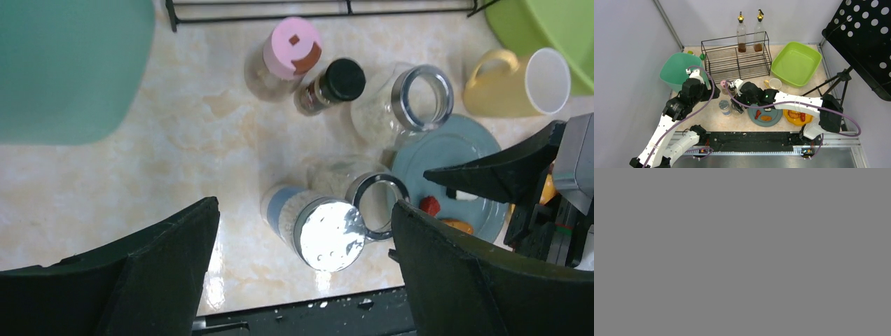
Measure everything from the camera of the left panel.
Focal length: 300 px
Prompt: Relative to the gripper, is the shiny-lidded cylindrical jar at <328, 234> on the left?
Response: No.

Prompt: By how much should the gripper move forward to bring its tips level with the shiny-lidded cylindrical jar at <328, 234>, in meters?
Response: Around 0.027 m.

